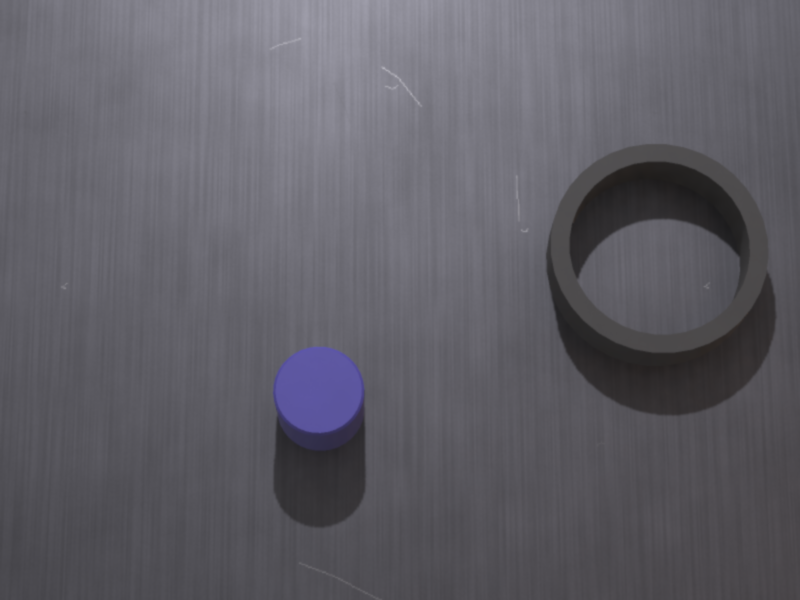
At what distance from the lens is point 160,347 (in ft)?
2.775

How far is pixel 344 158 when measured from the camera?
0.869 m

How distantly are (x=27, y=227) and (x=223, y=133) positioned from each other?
94 millimetres

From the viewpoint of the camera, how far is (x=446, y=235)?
860 millimetres

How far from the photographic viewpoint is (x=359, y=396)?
80.6 cm

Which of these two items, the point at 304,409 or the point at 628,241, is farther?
the point at 628,241

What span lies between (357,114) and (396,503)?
173 millimetres

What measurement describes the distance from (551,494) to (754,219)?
14.4 cm

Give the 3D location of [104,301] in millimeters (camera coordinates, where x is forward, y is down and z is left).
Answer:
(851, 1, 126)

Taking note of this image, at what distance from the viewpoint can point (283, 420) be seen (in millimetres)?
807

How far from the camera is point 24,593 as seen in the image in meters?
0.818

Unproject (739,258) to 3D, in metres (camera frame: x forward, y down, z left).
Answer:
(0.859, -0.018, -0.147)

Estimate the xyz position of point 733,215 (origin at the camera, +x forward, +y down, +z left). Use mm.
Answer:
(850, -36, -143)

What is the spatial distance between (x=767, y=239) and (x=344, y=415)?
194 millimetres

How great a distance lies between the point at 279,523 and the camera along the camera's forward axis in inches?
32.56

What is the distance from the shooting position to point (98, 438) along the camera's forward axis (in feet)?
2.741

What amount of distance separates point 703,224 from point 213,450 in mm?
233

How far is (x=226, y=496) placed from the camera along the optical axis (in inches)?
32.66

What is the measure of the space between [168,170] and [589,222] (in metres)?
0.184
